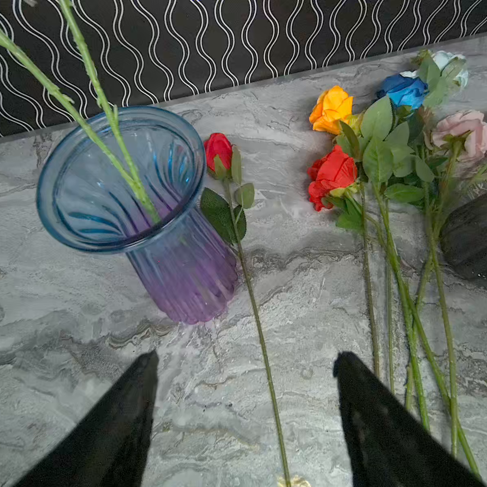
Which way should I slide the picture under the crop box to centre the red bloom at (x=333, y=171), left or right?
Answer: left
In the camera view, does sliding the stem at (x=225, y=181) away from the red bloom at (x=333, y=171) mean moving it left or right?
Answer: left
